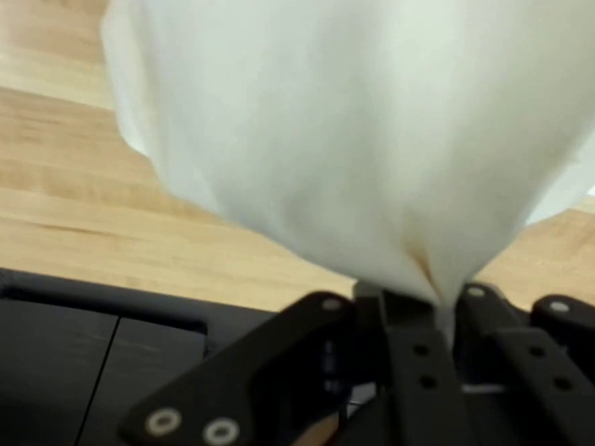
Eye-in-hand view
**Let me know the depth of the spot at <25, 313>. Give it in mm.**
2294

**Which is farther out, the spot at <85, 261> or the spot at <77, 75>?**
spot at <85, 261>

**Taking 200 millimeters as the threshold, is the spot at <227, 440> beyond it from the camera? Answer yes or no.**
no

